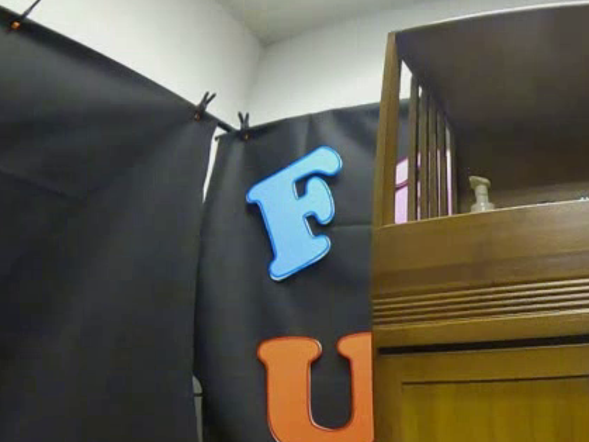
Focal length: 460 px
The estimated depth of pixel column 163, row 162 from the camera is 1060mm.
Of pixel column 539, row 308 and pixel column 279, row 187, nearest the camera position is pixel column 539, row 308.
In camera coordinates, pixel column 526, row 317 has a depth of 339mm.
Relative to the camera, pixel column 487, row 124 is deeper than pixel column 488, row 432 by 480mm.
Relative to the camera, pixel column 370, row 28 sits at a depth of 1850mm.
